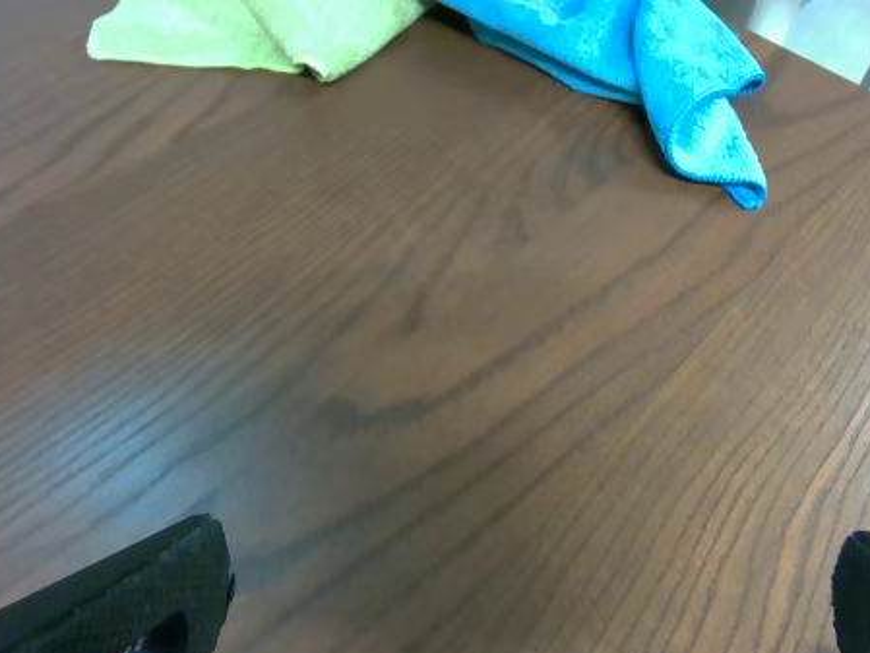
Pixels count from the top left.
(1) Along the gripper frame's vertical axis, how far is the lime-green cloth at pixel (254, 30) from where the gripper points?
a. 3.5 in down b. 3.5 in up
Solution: b
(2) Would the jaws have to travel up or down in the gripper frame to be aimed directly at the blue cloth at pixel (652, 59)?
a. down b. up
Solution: b
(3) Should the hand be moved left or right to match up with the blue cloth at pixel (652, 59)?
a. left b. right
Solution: b
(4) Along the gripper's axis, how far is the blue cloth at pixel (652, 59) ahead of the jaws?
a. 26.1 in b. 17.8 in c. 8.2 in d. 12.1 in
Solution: d
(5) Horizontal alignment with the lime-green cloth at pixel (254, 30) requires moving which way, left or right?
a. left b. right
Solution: a
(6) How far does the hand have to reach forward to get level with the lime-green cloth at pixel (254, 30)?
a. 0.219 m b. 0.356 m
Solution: b
